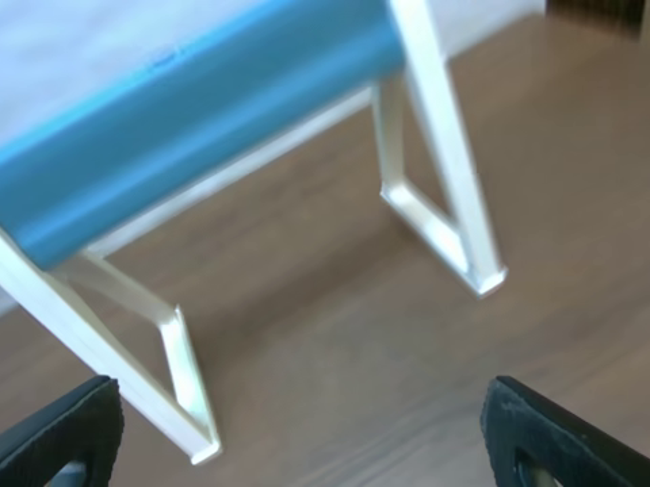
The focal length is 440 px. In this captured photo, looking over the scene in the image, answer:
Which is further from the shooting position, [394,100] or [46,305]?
[394,100]

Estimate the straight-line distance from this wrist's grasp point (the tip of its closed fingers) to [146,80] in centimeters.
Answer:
20.5

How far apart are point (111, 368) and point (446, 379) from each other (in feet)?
0.838

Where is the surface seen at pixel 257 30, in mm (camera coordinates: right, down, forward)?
(-38, -120, 248)

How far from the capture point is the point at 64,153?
237 mm

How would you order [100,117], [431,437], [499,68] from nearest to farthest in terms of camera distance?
[100,117] < [431,437] < [499,68]

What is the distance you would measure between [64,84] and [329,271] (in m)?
0.356

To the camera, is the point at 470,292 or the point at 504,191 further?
the point at 504,191

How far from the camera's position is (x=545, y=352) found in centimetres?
35.6

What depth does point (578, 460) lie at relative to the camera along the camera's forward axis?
0.069 meters

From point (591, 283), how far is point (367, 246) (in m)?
0.203

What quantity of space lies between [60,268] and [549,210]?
1.387 feet

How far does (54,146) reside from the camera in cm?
23.3

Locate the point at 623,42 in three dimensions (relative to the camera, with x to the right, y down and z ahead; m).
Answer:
(0.365, -0.246, 0.562)

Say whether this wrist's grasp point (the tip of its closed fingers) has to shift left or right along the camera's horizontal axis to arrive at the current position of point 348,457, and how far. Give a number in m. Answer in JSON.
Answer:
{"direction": "right", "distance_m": 0.023}

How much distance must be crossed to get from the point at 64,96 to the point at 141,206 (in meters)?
0.310

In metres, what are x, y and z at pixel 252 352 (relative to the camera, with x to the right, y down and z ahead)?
(-0.072, 0.107, 0.433)

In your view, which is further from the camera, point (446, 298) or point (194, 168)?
point (446, 298)

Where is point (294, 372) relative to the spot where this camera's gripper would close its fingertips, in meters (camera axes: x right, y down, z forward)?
(-0.023, 0.088, 0.307)

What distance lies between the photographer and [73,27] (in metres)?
0.448

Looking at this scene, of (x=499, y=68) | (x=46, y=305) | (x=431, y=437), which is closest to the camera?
(x=46, y=305)

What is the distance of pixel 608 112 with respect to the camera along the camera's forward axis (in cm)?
49.6

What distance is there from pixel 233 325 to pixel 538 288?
0.956 ft

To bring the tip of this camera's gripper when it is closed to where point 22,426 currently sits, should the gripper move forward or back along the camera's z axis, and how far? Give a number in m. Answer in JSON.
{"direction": "back", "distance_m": 0.029}

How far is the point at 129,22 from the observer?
0.467 m

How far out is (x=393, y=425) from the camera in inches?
13.88

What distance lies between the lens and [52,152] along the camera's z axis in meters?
0.234
